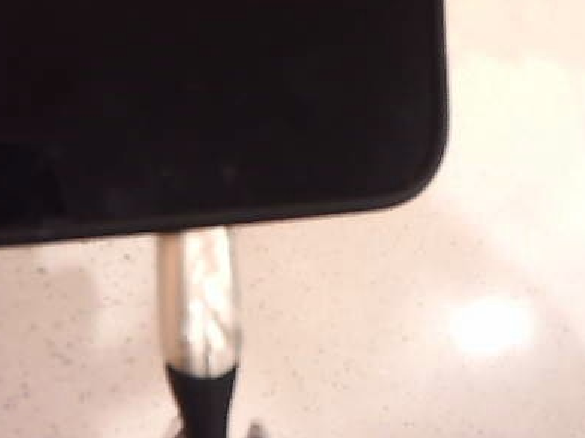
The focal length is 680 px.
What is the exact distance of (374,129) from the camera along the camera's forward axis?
0.091 m

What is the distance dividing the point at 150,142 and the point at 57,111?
11mm

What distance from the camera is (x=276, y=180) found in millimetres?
85

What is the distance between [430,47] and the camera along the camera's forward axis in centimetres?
9.5

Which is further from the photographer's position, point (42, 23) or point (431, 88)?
point (431, 88)

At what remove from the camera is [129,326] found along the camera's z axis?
180 mm

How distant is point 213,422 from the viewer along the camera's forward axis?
85 millimetres

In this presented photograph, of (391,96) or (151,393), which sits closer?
(391,96)

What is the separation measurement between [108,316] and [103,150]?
0.355ft

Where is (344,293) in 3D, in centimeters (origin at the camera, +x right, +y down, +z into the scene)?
(1.8, 2.5, 23.1)

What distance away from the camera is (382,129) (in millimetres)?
92

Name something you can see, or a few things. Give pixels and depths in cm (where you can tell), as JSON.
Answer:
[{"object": "charging cable", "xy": [199, 408]}, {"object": "phone", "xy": [138, 27], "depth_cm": 7.9}]

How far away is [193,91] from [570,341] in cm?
26.8

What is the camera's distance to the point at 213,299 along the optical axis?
0.276 feet

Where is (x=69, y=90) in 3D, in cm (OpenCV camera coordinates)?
(-2.5, -1.5, 7.6)

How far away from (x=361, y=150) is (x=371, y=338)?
0.150m

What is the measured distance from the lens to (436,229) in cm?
27.4

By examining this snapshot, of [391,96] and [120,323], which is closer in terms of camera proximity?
[391,96]
